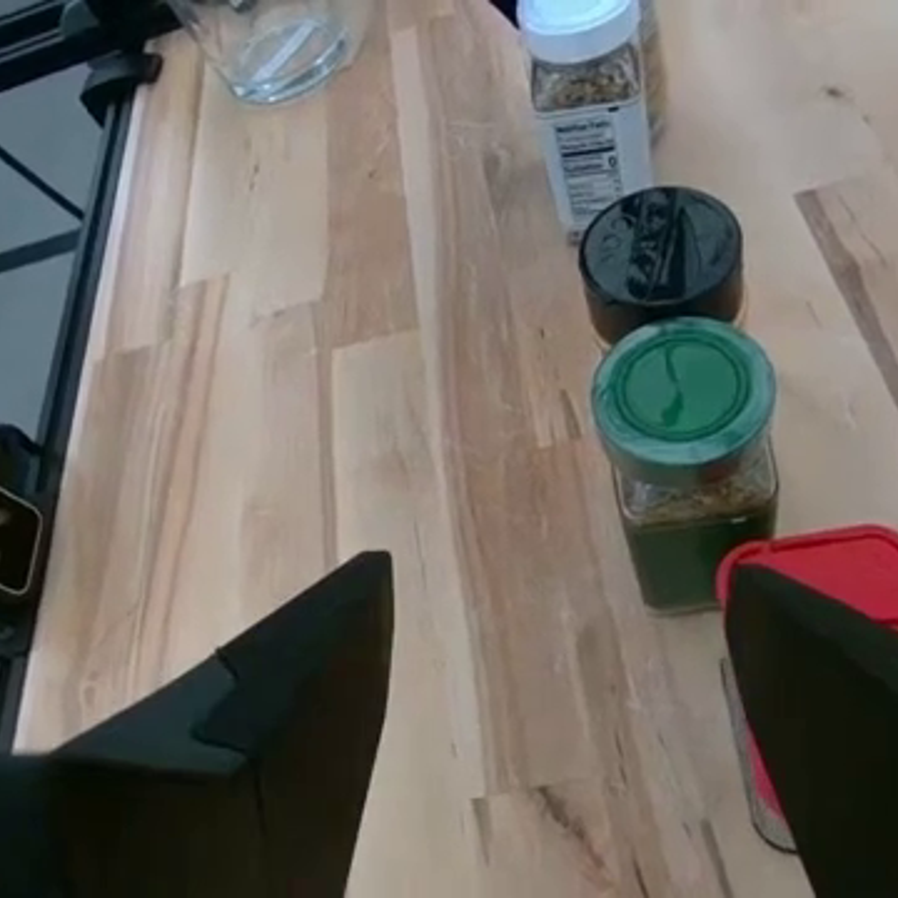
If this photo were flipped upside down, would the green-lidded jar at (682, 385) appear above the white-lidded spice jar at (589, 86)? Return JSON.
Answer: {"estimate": "yes"}
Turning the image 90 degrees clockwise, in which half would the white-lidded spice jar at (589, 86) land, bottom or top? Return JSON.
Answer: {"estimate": "bottom"}
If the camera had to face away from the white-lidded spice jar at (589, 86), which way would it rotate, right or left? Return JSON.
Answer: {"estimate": "left"}
